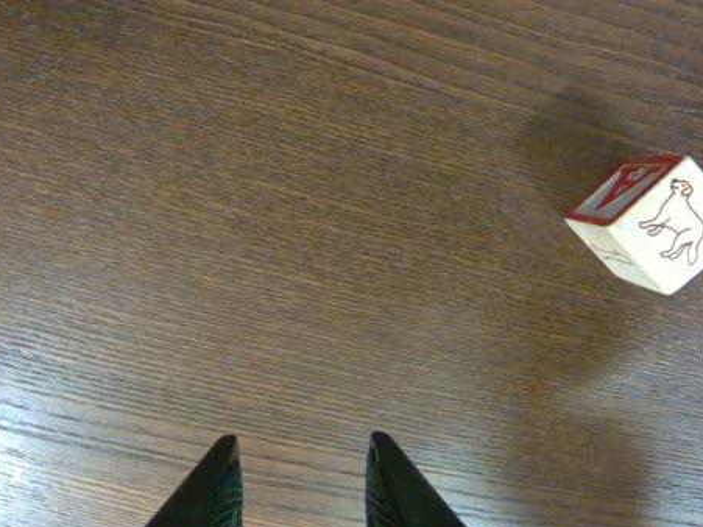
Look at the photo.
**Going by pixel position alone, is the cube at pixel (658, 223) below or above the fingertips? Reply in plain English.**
In the picture, the cube at pixel (658, 223) is above the fingertips.

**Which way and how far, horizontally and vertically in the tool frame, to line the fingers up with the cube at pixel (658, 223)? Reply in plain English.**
Move the gripper 104 millimeters to the right and 23 millimeters up.

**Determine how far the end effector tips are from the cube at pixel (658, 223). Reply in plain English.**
Distance from the fingertips to the cube at pixel (658, 223): 127 millimeters.

